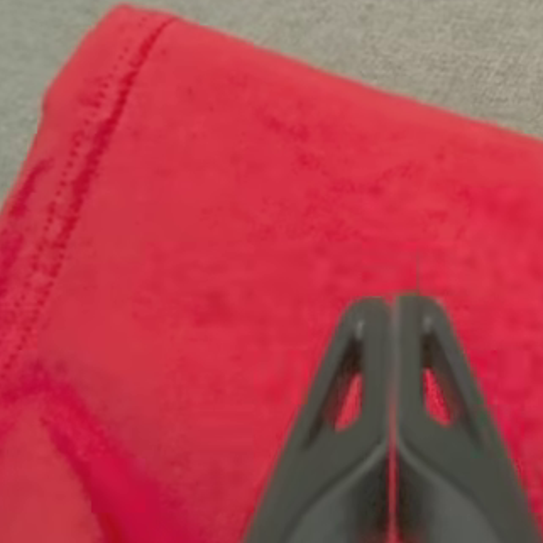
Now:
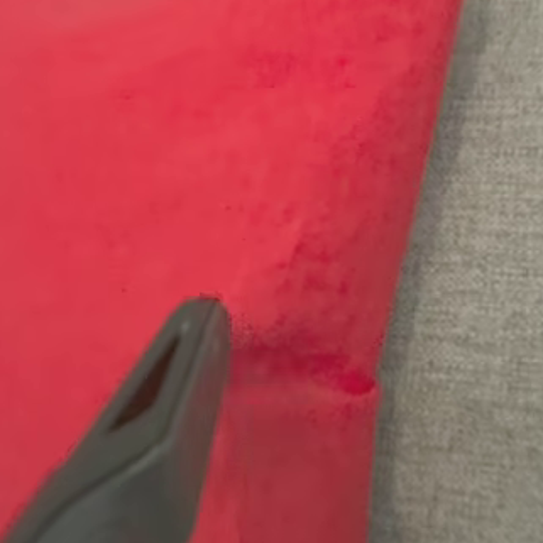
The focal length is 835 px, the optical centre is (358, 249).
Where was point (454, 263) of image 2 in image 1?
out of view
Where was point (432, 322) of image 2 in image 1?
out of view
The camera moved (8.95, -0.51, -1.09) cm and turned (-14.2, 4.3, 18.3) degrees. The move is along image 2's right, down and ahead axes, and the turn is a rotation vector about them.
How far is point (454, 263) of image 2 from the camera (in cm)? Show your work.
Match in image 1: out of view, so can't triangulate
Depth ≈ 13.5 cm
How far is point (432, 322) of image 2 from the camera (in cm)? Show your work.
Match in image 1: out of view, so can't triangulate
Depth ≈ 13.4 cm
